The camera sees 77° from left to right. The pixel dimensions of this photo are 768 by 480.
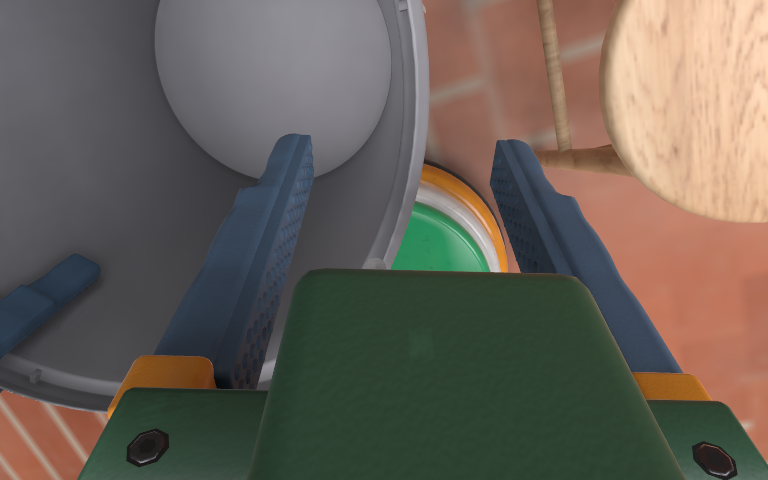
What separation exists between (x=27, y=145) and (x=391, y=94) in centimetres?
23.4

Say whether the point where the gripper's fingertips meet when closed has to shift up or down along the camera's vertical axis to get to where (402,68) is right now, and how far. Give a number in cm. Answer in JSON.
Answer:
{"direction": "up", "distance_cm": 2.9}

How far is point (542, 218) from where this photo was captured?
0.398 ft

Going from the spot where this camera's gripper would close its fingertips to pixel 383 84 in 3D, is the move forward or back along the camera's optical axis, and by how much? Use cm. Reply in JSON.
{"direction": "forward", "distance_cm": 23.4}

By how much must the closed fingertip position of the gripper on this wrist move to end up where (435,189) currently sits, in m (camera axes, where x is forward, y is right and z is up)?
(0.621, 0.077, 0.055)

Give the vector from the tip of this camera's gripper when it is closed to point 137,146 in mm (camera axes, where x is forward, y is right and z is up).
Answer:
(213, -200, 46)

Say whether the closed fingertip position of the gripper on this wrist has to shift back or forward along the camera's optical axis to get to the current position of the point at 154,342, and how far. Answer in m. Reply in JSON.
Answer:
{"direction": "forward", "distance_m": 0.086}

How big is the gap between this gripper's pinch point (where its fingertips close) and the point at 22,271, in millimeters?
229

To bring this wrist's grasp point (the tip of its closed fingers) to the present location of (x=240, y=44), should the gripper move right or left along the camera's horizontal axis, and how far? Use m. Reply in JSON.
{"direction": "left", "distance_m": 0.126}

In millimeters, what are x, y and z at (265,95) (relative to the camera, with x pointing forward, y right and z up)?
(415, -102, 124)

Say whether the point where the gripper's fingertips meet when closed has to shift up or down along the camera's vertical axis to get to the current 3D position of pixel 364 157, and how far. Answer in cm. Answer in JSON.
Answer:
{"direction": "up", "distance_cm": 3.6}

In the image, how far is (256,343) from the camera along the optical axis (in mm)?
96

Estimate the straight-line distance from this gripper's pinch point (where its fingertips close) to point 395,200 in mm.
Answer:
17

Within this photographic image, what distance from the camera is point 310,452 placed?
34mm

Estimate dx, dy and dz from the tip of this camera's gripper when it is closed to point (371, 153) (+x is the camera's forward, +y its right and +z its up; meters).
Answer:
(0.181, -0.015, 0.034)

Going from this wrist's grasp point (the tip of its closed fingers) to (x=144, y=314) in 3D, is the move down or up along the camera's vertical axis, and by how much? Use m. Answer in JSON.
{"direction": "down", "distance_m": 0.069}

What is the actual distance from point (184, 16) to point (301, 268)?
10.35 inches

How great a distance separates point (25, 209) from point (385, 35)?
276 millimetres

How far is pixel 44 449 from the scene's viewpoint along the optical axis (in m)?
1.313

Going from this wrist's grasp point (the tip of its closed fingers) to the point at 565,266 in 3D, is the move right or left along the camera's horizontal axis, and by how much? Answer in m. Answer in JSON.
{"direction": "right", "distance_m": 0.033}
